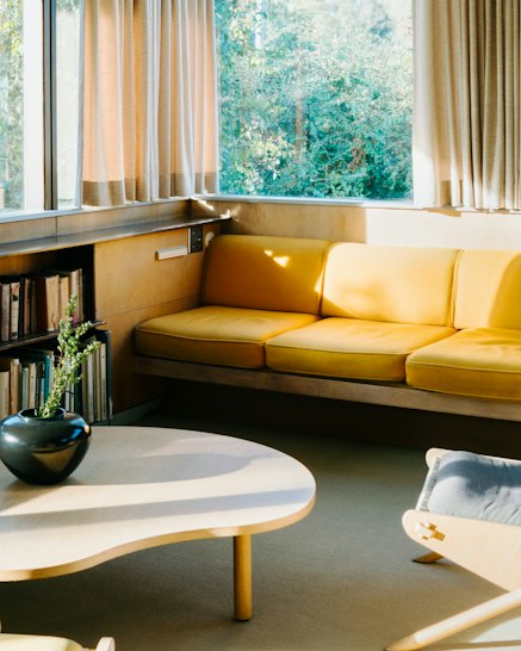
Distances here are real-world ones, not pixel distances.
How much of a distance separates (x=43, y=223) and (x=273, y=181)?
1363 millimetres

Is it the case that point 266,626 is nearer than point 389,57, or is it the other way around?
point 266,626

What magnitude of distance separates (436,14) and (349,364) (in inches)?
66.2

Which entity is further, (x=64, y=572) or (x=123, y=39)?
(x=123, y=39)

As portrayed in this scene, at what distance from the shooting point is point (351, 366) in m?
4.97

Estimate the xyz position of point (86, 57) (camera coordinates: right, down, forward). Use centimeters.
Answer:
(-78, -121, 536)

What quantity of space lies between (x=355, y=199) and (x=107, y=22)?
4.80 ft

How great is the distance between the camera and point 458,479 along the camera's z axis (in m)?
3.51

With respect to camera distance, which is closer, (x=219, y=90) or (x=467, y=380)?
(x=467, y=380)

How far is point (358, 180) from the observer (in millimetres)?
5889

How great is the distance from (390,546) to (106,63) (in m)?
2.62

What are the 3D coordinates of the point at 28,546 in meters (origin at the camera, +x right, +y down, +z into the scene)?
(-0.57, 0.54, 3.06)

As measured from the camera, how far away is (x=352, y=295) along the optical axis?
18.3 feet

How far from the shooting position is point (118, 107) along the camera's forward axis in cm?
551

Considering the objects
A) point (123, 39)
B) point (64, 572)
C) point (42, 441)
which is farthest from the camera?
point (123, 39)

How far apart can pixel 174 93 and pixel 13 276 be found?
1380mm

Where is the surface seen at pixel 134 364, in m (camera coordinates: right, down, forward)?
(-0.57, 0.17, 5.53)

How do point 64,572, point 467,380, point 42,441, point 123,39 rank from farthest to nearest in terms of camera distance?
1. point 123,39
2. point 467,380
3. point 42,441
4. point 64,572

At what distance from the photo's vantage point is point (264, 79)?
6092 mm

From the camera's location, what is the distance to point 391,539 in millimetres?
4127

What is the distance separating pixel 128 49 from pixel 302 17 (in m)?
0.93

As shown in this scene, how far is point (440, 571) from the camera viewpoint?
12.7ft

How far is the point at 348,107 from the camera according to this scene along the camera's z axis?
5.85m
